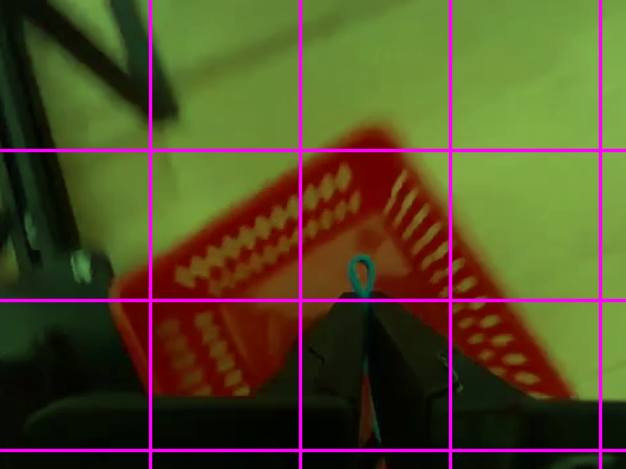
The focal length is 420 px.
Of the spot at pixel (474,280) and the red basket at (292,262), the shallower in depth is the spot at pixel (474,280).
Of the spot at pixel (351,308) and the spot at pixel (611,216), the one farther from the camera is the spot at pixel (611,216).
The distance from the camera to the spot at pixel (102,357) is 180mm.
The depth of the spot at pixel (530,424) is 36mm.
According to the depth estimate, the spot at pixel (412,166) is 135mm from the camera.
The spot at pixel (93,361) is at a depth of 181mm.
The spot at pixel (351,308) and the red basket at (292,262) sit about 101mm from each other.
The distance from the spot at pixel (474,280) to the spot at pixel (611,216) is 88mm.
